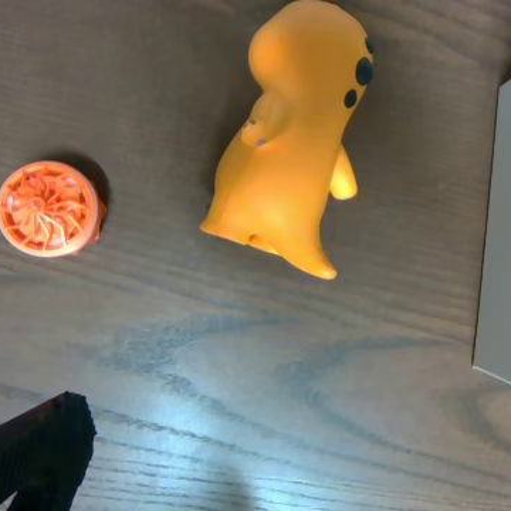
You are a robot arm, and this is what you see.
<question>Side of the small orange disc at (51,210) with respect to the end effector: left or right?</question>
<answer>Left.</answer>
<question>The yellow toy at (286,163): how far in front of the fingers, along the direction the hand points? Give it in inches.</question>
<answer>~5.8 inches.</answer>
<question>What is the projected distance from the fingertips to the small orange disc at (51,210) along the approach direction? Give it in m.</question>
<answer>~0.160 meters.</answer>
